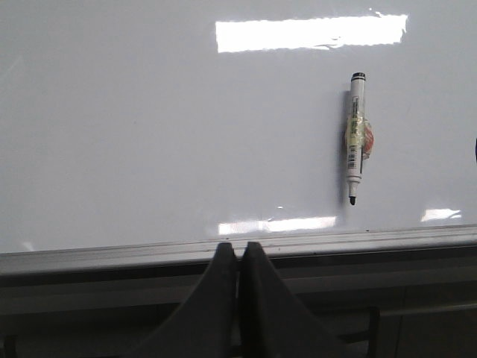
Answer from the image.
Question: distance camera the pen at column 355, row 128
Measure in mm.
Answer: Looks like 358 mm.

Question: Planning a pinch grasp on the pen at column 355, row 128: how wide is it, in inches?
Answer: The pen at column 355, row 128: about 0.6 in.

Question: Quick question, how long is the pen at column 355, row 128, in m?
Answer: Around 0.135 m long.

